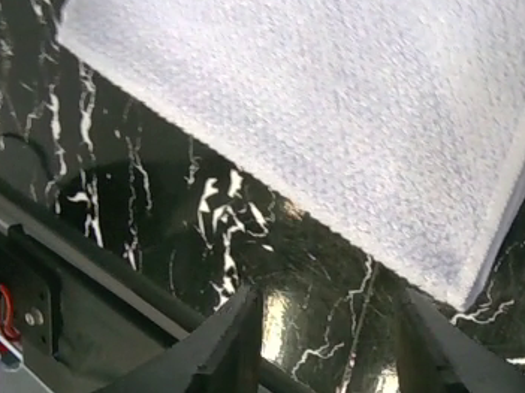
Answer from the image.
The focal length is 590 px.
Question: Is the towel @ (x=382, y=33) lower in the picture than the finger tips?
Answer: No.

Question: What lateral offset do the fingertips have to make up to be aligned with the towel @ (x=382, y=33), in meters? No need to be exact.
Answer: 0.02 m right, roughly.

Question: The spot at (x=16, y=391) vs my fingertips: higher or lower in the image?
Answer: The spot at (x=16, y=391) is lower in the image.

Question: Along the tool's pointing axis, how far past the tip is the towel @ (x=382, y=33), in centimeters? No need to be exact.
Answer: 10 cm ahead.

